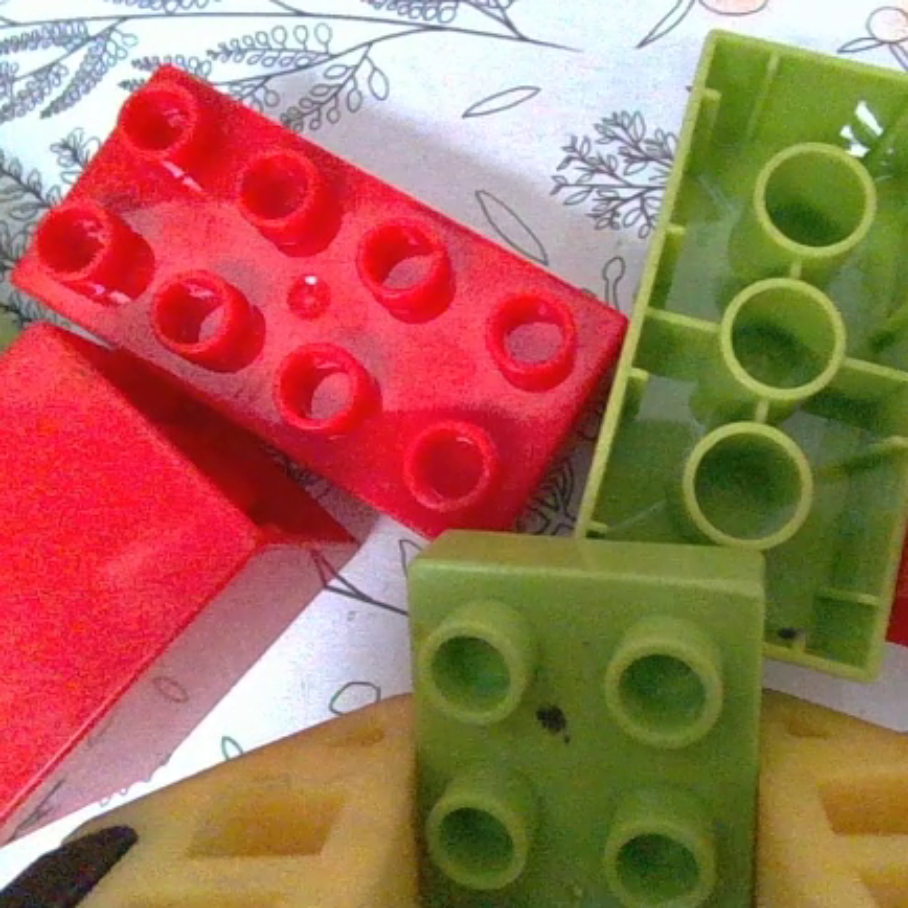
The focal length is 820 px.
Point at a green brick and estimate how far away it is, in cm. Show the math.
Position in the image: (591, 668)
Opposite edges: (417, 730), (756, 730)
Apparent span = 756 - 417 = 339 px
Real span ~ 3.0 cm
Distance from the camera = focal length * real span / apparent span = 820 * 3.0 / 339 = 7.3 cm
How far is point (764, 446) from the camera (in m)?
0.09
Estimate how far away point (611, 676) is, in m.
0.07
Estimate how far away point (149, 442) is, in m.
0.07
